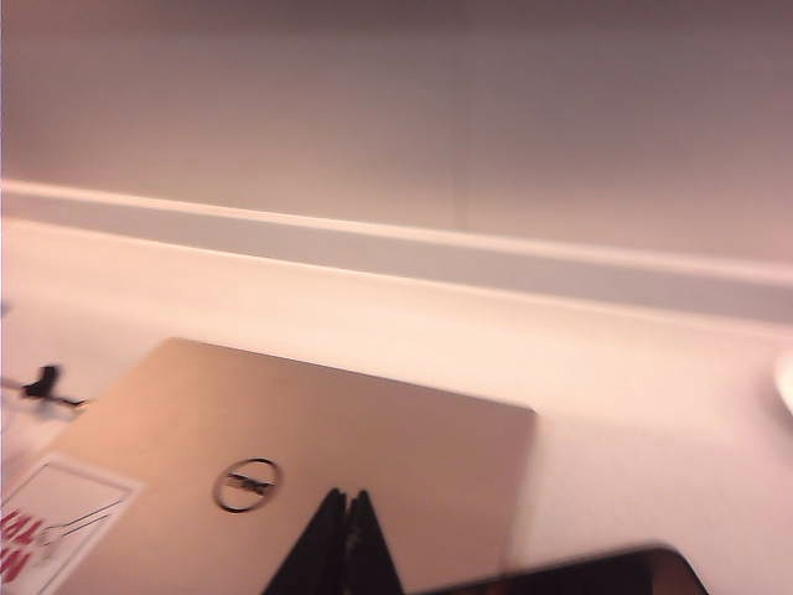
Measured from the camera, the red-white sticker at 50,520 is 0.347 m away.
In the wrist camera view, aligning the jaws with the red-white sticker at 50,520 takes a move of 0.212 m left and 0.217 m down.
